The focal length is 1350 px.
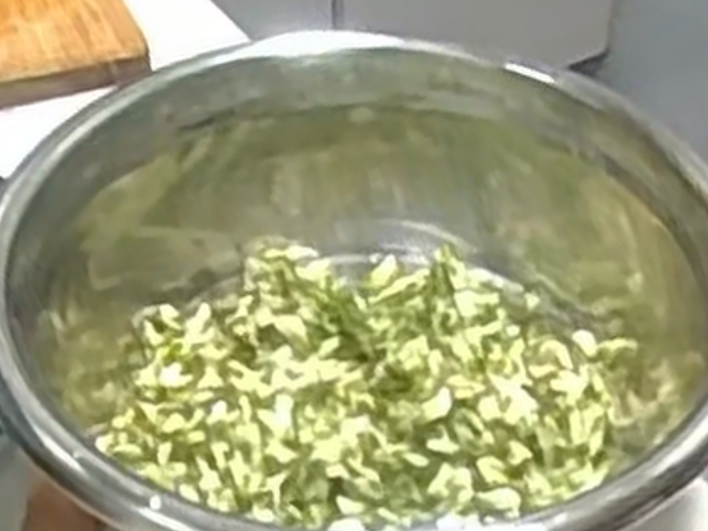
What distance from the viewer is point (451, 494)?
0.486 metres

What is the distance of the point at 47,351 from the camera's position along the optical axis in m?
0.596

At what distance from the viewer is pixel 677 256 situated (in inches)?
21.23

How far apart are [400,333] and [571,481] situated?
0.327 ft

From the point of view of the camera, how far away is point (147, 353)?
0.556 m

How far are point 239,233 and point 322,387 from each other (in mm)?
118

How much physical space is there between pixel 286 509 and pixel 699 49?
53.91 inches

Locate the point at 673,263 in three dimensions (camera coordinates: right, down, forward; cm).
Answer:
(12.9, -0.1, 53.8)

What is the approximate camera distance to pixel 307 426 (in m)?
0.496

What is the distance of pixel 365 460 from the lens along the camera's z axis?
483 millimetres

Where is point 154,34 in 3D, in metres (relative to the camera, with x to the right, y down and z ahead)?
(-0.126, -0.147, 0.877)

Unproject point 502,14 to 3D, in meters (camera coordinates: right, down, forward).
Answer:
(0.193, -0.327, 1.747)

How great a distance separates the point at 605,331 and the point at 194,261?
18.9cm

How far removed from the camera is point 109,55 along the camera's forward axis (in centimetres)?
73.2

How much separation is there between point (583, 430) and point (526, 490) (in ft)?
0.133

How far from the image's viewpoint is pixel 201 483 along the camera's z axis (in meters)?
0.499

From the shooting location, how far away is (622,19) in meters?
1.692

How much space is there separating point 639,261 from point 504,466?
10.9cm
